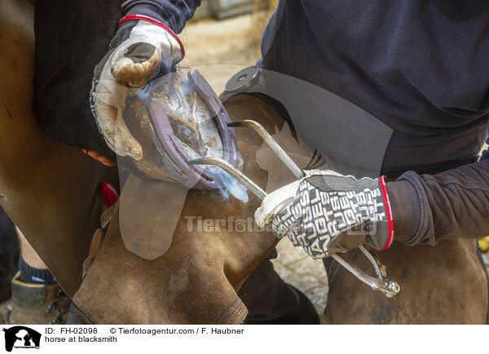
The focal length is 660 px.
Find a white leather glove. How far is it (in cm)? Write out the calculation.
Location: (330, 213)
Edges: (257, 210), (390, 214)
Apparent size = sqrt((390 - 257)^2 + (214 - 210)^2) = 133 px
Real size ≈ 19.3 cm
Distance = focal length * real size / apparent size = 660 * 19.3 / 133 = 95.8 cm
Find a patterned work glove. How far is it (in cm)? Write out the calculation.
Location: (130, 75)
Edges: (106, 140), (151, 18)
Apparent size = sqrt((151 - 106)^2 + (140 - 18)^2) = 130 px
Real size ≈ 18.9 cm
Distance = focal length * real size / apparent size = 660 * 18.9 / 130 = 96.0 cm
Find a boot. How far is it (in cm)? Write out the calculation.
Location: (37, 303)
Edges: (11, 300), (68, 307)
Apparent size = sqrt((68 - 11)^2 + (307 - 300)^2) = 57 px
Real size ≈ 11.4 cm
Distance = focal length * real size / apparent size = 660 * 11.4 / 57 = 132.0 cm
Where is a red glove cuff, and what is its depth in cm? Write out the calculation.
Location: (387, 212)
Edges: (383, 175), (389, 245)
Apparent size = sqrt((389 - 383)^2 + (245 - 175)^2) = 70 px
Real size ≈ 10.1 cm
Distance = focal length * real size / apparent size = 660 * 10.1 / 70 = 95.2 cm
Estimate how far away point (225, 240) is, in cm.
100.9
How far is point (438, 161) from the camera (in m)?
1.15
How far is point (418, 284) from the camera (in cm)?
112.3
